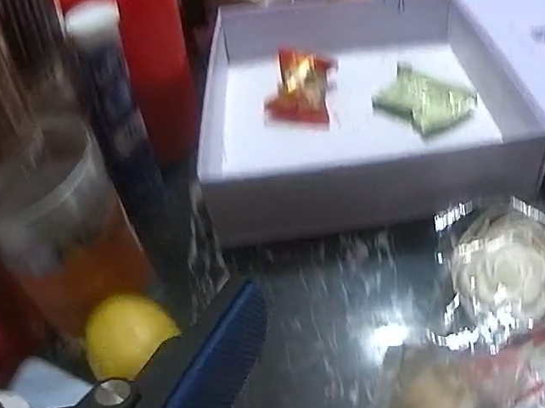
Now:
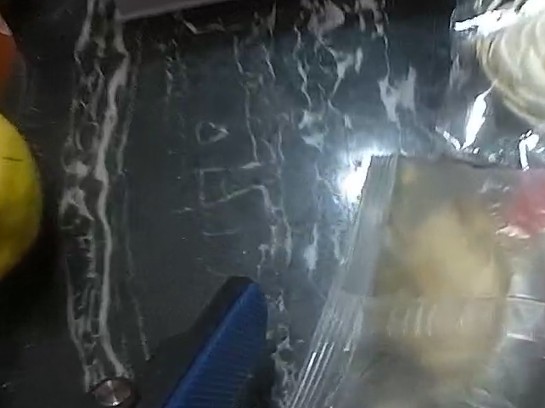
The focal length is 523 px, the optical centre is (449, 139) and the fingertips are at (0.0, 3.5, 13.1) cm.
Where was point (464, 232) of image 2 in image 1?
[438, 382]
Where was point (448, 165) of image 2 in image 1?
[431, 349]
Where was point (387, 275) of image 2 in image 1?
[396, 405]
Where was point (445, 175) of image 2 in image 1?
[429, 353]
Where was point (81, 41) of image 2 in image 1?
[192, 256]
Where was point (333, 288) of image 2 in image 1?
out of view
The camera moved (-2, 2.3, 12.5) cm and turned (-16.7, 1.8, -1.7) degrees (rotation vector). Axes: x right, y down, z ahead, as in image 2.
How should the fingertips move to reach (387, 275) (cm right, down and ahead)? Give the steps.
In image 1: (396, 405)
Lens distortion: too large to triangulate
Depth by eye ≈ 13.7 cm
Right of the camera ≈ -1.7 cm
Down from the camera ≈ 3.7 cm
From the fingertips = (right, down, depth) - fingertips = (-1.7, 3.7, 13.7) - (0.0, 3.5, 13.1) = (-1.7, 0.2, 0.6) cm
Between the fingers? maybe
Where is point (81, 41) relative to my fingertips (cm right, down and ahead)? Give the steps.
In image 1: (192, 256)
Lens distortion: too large to triangulate
Depth by eye ≈ 17.6 cm
Right of the camera ≈ -15.3 cm
Down from the camera ≈ -4.1 cm
From the fingertips = (right, down, depth) - fingertips = (-15.3, -4.1, 17.6) - (0.0, 3.5, 13.1) = (-15.3, -7.6, 4.5) cm
Between the fingers? no
